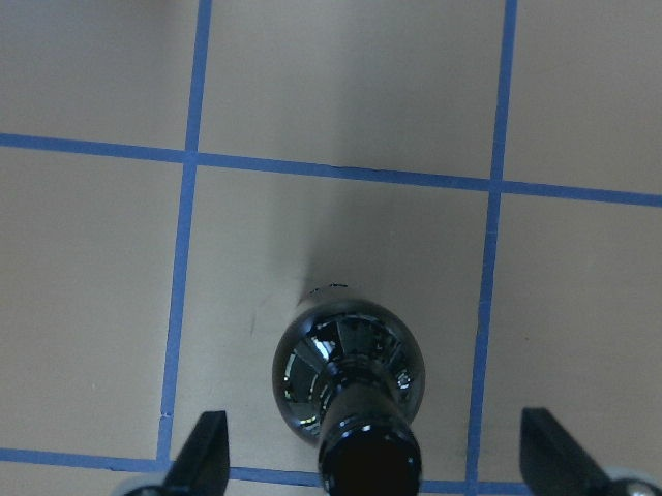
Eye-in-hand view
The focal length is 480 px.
Subtracting the depth of the wine bottle at x=347, y=357 from that of point x=80, y=131 gives 162 millimetres.
Subtracting the depth of point x=392, y=346 from that of point x=272, y=184 gives 158 millimetres.
Point x=368, y=217 has a depth from the camera of 376 millimetres.
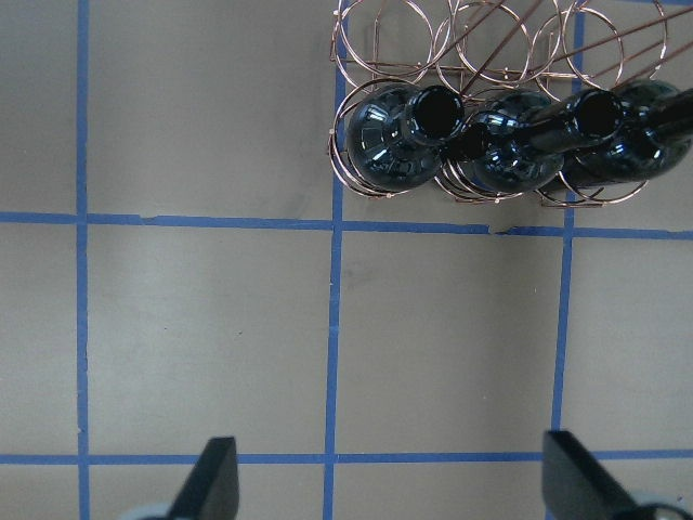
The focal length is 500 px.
Point x=269, y=504 has a depth from the camera of 514 millimetres.
